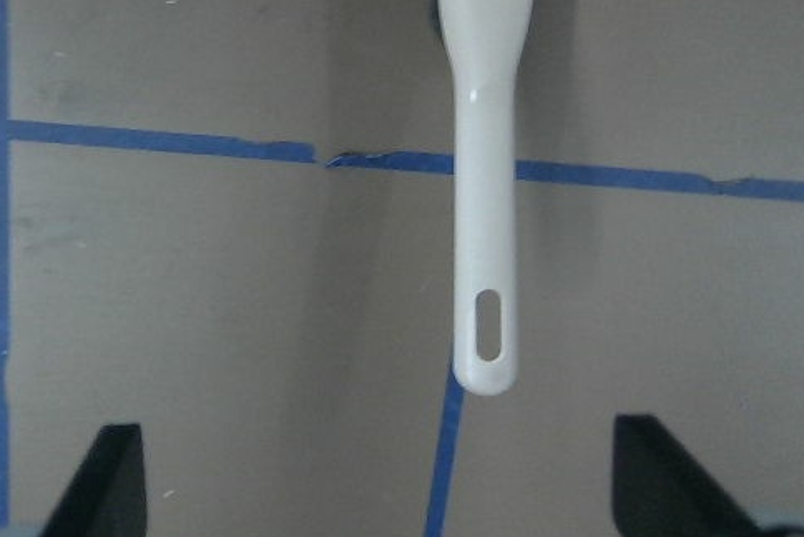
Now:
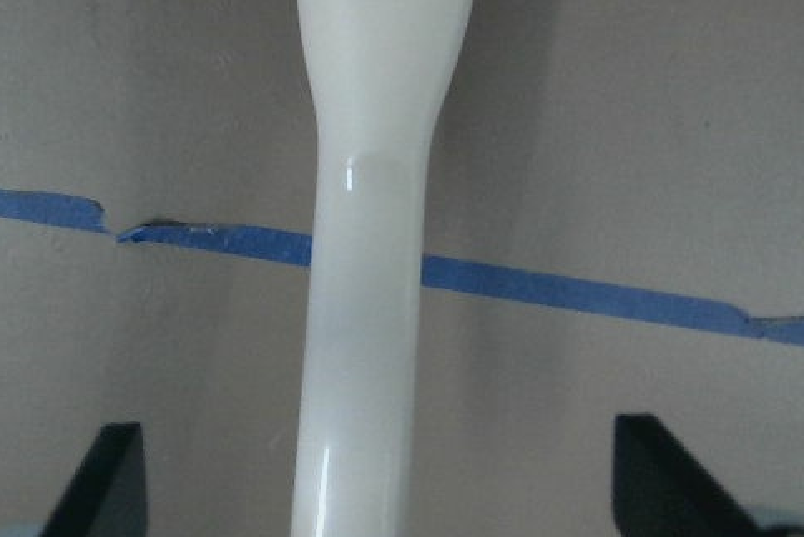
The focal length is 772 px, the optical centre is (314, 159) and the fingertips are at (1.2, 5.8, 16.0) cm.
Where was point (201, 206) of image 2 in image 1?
[373, 141]
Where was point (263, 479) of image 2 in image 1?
[416, 314]
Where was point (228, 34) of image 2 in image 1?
[386, 36]
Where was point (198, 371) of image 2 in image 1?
[374, 246]
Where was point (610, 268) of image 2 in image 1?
[623, 158]
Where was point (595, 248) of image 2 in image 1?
[613, 146]
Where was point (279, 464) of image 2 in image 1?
[427, 303]
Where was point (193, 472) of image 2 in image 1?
[372, 313]
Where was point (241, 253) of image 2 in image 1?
[398, 168]
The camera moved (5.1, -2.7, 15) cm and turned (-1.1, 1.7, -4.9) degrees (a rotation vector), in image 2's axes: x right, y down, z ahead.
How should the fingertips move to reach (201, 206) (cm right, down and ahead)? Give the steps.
Same point in image 1: (373, 141)
Lens distortion: small
Without the rotation = (373, 141) rotated by (1.1, -1.7, 4.9) degrees = (352, 130)
Parallax in x = 352 − 201 = 151 px
Pixels from centre = 352 − 314 = 38 px
Depth = (focal length × move right − pixels from centre × move ahead) / parallax = (772 × 5.1 − 38 × 15) / 151 = (3937.2 − 570) / 151 = 3367.2 / 151 = 22.3 cm
Right of the camera = (x − centre x) × depth / focal length = (201 − 314) × 22.3 / 772 = -3.3 cm
Down from the camera = (y − centre y) × depth / focal length = (206 − 159) × 22.3 / 772 = 1.4 cm
Offset = (right, down, depth) − fingertips = (-3.3, 1.4, 22.3) − (1.2, 5.8, 16.0) = (-4.5, -4.4, 6.3) cm
Between the fingers? no
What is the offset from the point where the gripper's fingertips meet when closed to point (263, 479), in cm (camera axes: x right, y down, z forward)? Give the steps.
Same point in image 1: (416, 314)
Lens distortion: small
Without the rotation = (416, 314) rotated by (1.1, -1.7, 4.9) degrees = (380, 305)
Parallax in y = 305 − 479 = -174 px
Pixels from centre = 305 − 159 = 146 px
Depth = (focal length × move down − pixels from centre × move ahead) / parallax = (772 × (-2.7) − 146 × 15) / (-174) = (-2084.4 − 2190) / (-174) = -4274.4 / (-174) = 24.6 cm
Right of the camera = (x − centre x) × depth / focal length = (263 − 314) × 24.6 / 772 = -1.6 cm
Down from the camera = (y − centre y) × depth / focal length = (479 − 159) × 24.6 / 772 = 10.2 cm
Offset = (right, down, depth) − fingertips = (-1.6, 10.2, 24.6) − (1.2, 5.8, 16.0) = (-2.8, 4.4, 8.6) cm
Between the fingers? no
